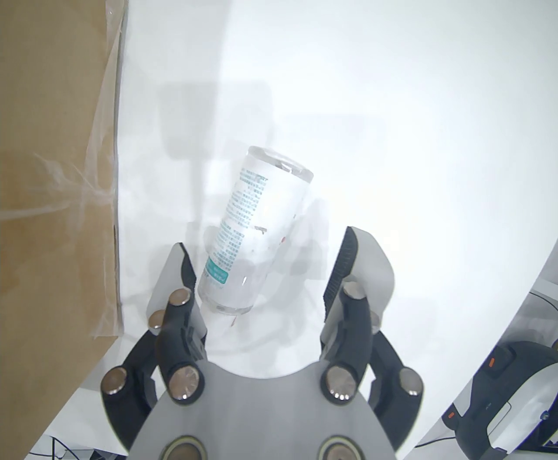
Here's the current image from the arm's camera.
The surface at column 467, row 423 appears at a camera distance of 93.7 centimeters.
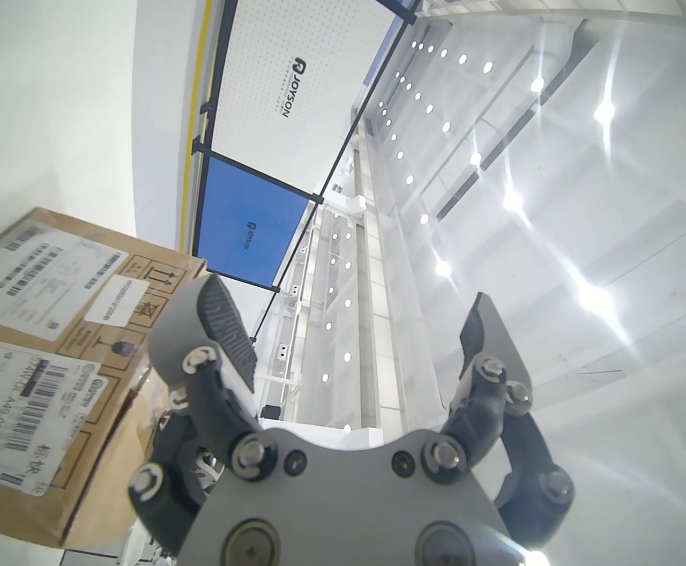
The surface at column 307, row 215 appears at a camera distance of 267.4 centimeters.
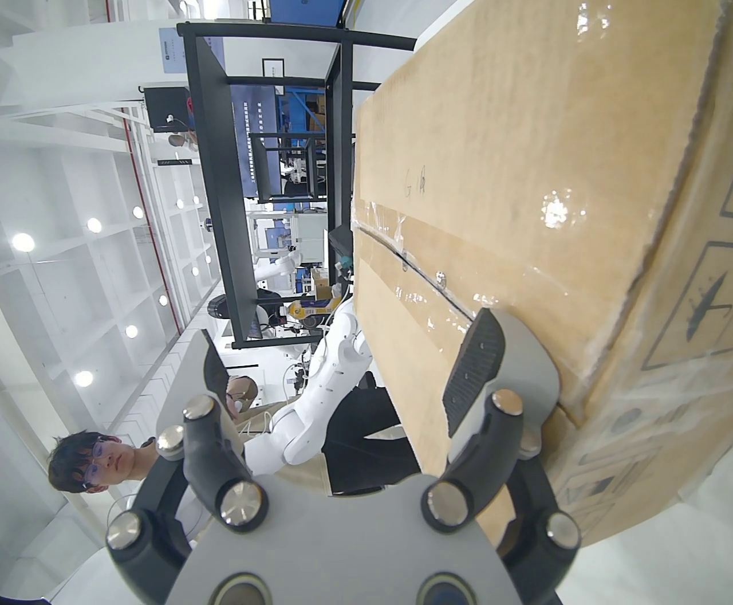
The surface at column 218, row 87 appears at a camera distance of 68.7 centimeters.
